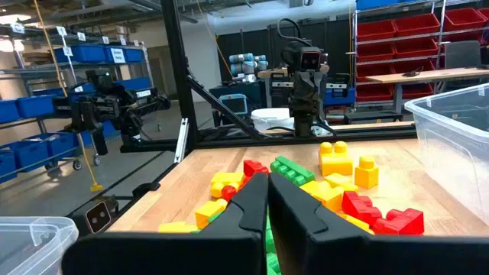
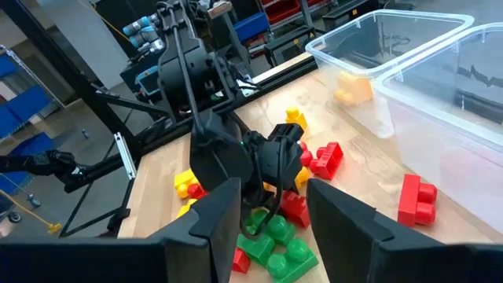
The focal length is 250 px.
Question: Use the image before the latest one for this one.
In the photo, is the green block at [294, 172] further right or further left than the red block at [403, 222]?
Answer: left

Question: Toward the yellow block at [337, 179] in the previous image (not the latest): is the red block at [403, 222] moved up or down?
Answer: up

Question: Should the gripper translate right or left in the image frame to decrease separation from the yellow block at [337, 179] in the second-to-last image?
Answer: right

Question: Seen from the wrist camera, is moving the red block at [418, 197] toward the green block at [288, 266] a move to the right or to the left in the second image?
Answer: left

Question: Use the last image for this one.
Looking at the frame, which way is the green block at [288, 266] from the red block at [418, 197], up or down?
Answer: down

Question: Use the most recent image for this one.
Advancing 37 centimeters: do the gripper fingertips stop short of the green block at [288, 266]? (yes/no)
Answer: no

